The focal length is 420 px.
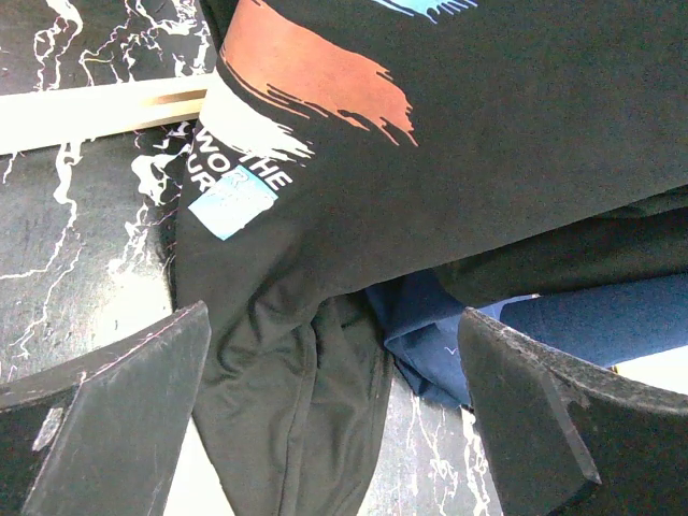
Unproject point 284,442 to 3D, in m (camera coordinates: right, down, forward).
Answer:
(-0.038, 0.133, 0.308)

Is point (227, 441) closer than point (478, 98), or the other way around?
point (478, 98)

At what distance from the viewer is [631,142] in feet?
0.463

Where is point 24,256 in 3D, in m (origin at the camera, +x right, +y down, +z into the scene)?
(-0.194, -0.003, 0.259)

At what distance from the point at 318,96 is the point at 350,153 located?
0.104 feet

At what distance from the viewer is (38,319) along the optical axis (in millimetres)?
254

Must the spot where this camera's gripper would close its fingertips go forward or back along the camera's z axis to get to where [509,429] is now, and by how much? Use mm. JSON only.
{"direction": "back", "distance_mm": 46}

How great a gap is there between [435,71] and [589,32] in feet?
0.185

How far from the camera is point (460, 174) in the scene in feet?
0.599

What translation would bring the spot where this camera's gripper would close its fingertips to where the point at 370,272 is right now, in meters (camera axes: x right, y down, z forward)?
(0.021, -0.012, 0.090)

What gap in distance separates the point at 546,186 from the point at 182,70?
306mm

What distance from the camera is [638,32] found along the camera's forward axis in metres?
0.127

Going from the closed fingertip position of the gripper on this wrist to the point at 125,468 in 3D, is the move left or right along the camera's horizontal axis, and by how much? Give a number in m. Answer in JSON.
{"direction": "left", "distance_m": 0.044}

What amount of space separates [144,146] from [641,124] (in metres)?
0.304

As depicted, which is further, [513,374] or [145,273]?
[145,273]

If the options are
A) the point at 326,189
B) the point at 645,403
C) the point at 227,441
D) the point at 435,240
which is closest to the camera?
the point at 645,403

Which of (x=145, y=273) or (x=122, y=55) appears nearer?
(x=145, y=273)

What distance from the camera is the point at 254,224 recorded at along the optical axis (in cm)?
25.6

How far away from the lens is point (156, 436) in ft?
0.350

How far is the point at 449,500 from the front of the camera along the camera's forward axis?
373 mm

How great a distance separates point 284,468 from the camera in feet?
0.997

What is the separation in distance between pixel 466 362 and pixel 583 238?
148mm

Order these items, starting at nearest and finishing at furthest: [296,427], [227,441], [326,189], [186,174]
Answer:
[326,189], [186,174], [227,441], [296,427]

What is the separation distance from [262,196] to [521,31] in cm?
15.3

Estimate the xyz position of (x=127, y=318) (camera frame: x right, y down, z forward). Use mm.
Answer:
(-140, 39, 279)

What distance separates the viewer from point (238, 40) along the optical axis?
20.4 centimetres

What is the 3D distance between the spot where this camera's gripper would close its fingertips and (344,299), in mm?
206
